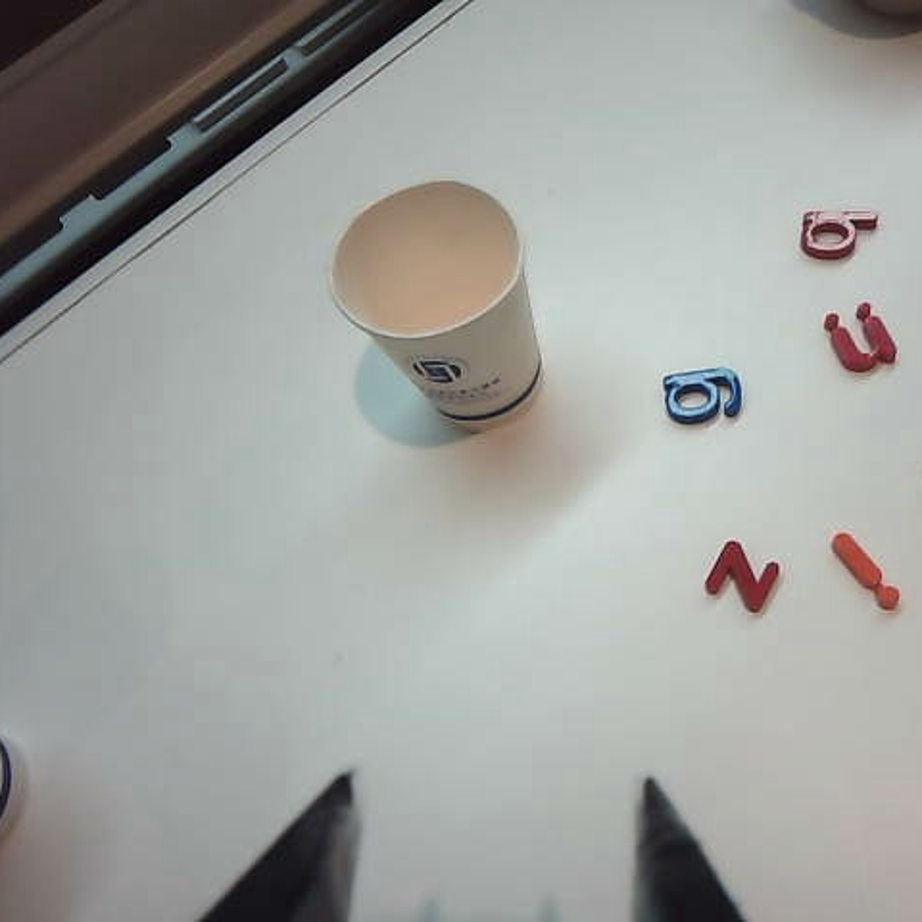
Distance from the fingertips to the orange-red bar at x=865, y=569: 10.0 inches.
